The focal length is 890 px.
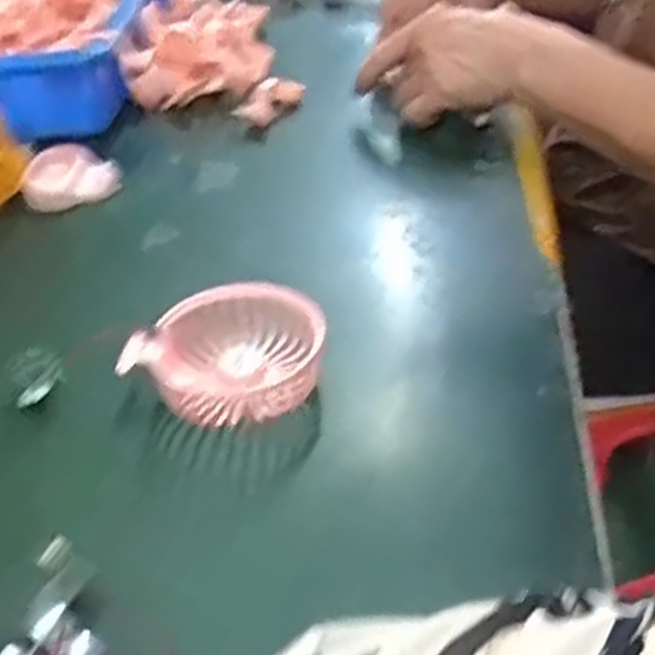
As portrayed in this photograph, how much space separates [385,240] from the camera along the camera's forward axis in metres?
0.79

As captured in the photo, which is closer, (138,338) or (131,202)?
(138,338)

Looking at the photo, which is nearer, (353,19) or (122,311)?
(122,311)

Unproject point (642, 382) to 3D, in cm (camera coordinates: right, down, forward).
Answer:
(34.4, 6.0, 95.9)

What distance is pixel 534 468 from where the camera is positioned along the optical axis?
822 mm

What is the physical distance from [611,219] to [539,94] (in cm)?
16.3

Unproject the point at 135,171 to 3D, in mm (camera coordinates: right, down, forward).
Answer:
(-144, -117, 691)

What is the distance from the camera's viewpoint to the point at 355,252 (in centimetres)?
80.4

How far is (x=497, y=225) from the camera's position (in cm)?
74.2

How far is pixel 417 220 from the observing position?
30.35 inches

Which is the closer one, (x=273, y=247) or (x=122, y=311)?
(x=122, y=311)

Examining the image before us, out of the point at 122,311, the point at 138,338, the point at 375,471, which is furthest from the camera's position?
the point at 375,471

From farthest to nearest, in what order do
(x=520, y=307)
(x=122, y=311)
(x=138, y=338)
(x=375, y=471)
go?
(x=375, y=471) → (x=520, y=307) → (x=122, y=311) → (x=138, y=338)

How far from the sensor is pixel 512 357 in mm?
793

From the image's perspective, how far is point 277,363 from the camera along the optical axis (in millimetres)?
503

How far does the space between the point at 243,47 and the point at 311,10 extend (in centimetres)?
17.7

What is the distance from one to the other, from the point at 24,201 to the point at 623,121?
1.379ft

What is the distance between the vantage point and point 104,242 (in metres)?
0.65

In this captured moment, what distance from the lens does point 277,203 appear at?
802 millimetres

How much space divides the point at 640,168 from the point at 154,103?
393 millimetres

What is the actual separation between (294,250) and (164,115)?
0.522 ft

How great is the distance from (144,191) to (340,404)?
0.29 meters

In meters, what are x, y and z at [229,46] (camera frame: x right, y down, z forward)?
(-0.081, -0.233, 0.765)
